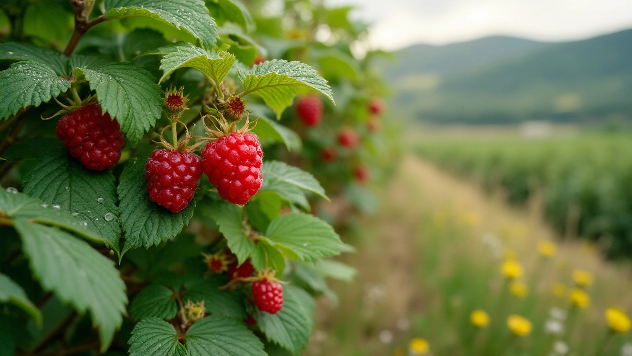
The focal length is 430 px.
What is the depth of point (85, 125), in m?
0.145
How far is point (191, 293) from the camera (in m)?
0.174
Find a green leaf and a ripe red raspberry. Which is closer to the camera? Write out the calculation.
Green leaf: pixel (75, 275), depth ≈ 11.0 cm
Ripe red raspberry: pixel (234, 166), depth ≈ 14.2 cm
Depths: 11.0 < 14.2
Closer to the camera: green leaf
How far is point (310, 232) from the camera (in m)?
0.181
